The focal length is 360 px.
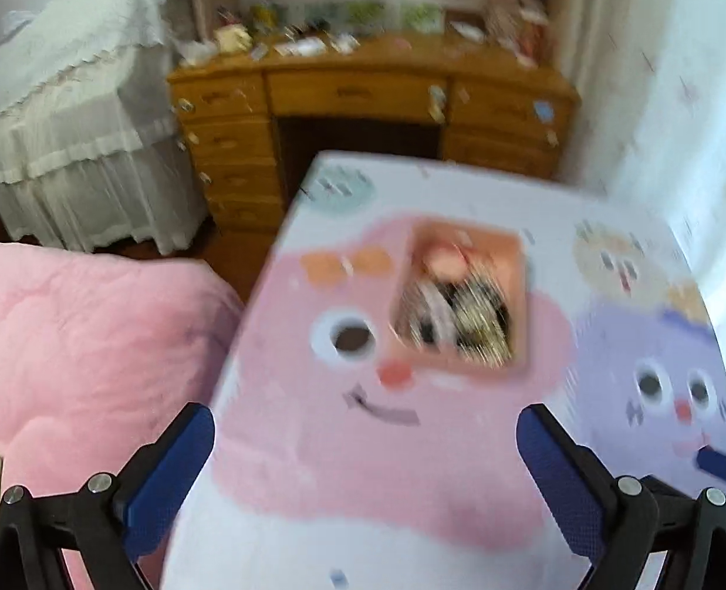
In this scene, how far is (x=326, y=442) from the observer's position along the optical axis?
0.309 meters

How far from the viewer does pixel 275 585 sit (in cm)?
22.6

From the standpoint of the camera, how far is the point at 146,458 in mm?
74

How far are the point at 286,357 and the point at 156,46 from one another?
1169 millimetres

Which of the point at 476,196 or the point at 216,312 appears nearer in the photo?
the point at 476,196

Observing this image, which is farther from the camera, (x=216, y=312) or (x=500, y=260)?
(x=216, y=312)

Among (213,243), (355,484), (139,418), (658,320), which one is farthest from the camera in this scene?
(213,243)

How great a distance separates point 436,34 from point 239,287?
115.5 centimetres

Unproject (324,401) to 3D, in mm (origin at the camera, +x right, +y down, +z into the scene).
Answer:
(-36, 101, 333)

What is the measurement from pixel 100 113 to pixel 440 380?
1.265m

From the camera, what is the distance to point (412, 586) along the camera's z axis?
8.89 inches

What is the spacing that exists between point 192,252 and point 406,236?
117.0cm

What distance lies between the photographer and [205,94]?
2.922 feet

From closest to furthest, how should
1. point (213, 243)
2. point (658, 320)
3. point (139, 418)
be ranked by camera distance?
point (658, 320), point (139, 418), point (213, 243)

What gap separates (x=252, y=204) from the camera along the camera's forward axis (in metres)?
1.232

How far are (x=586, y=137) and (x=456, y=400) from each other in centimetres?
79.2

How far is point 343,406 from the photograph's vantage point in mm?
330

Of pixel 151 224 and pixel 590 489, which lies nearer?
pixel 590 489

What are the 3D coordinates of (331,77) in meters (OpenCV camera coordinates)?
(-0.082, -0.571, 0.822)

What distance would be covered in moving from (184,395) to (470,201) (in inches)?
21.21

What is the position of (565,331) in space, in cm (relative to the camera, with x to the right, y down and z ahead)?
(23.6, 4.2, 37.3)

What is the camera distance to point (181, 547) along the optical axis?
0.240 metres

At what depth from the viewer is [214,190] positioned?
120.1 centimetres
